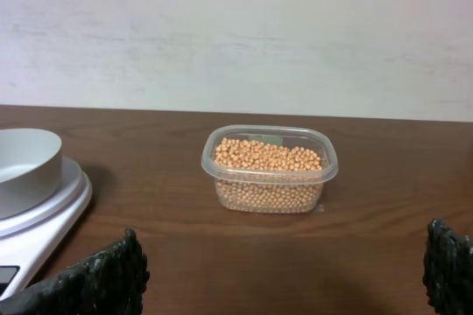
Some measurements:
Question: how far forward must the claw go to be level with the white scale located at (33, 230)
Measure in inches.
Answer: approx. 5.7 inches

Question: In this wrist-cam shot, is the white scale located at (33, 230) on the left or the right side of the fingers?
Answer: left

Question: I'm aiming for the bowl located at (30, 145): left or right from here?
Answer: left

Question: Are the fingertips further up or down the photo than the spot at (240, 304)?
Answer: up

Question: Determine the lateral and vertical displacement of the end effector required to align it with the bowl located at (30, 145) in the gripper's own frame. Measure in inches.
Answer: 11.2 inches left; 2.0 inches down

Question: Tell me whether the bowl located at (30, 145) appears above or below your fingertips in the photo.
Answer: above

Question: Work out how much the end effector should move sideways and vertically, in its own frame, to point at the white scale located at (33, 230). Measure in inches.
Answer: 9.4 inches left; 4.3 inches down

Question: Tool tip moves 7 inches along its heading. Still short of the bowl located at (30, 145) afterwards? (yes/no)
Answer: yes

